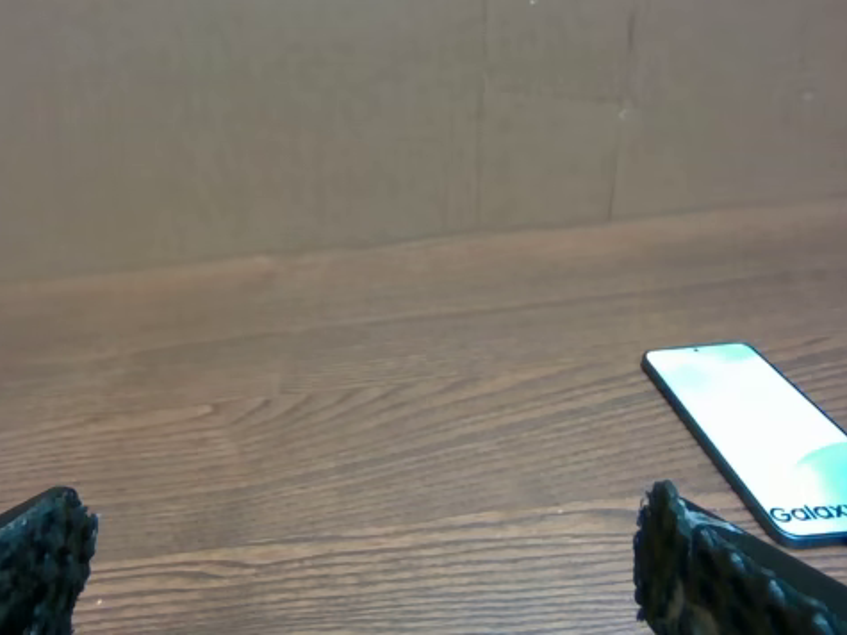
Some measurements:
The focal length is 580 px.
### If I wanted my jaws lined up with the phone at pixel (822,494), how far would I slide sideways?
22.7 centimetres right

### If the gripper moves 6.8 centimetres in the direction it points, is it still short of the phone, or not? Reply YES or NO.
YES

